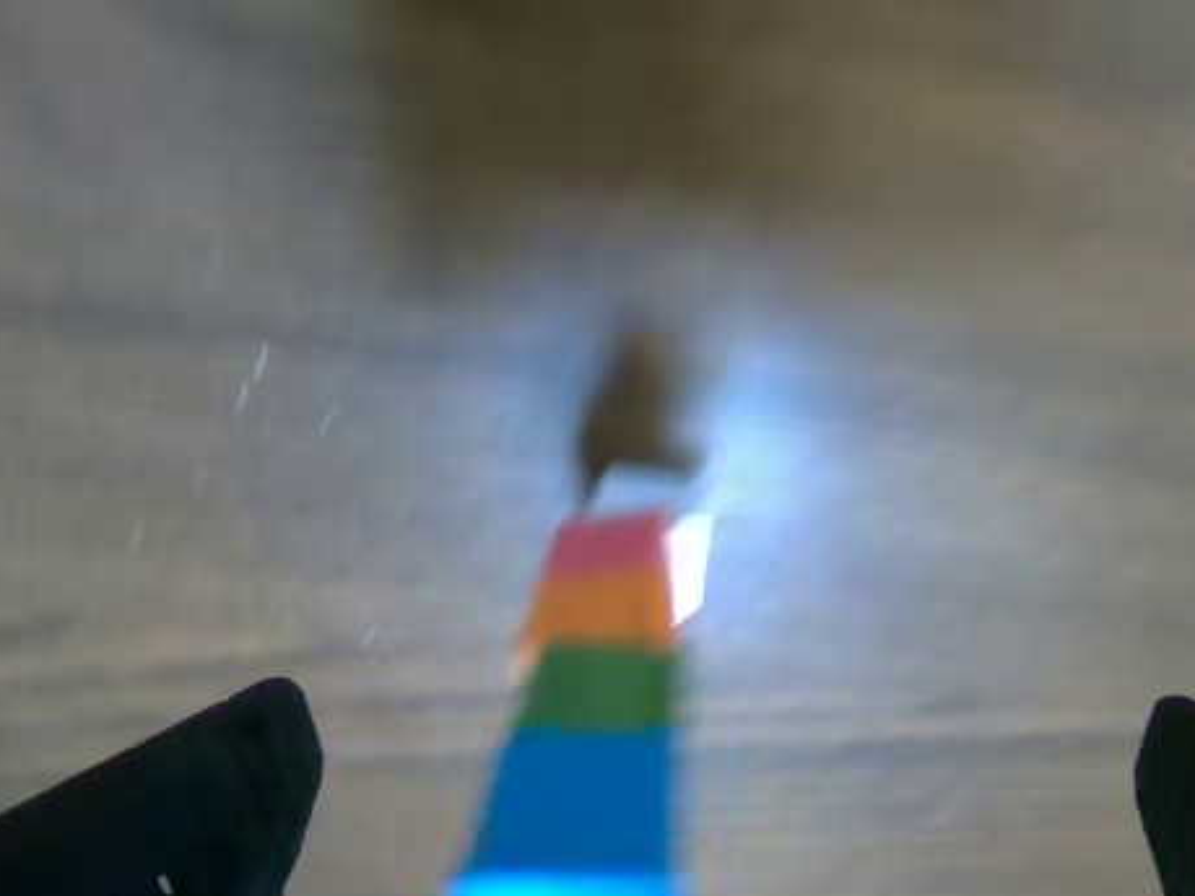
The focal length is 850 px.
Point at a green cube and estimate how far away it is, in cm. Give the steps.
Position in the image: (603, 686)
Opposite edges: (529, 685), (677, 690)
Apparent size = sqrt((677 - 529)^2 + (690 - 685)^2) = 148 px
Actual size ≈ 2.4 cm
Depth = focal length * actual size / apparent size = 850 * 2.4 / 148 = 13.8 cm
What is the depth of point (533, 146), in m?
0.191
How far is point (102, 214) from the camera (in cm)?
19.2
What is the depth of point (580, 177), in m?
0.193
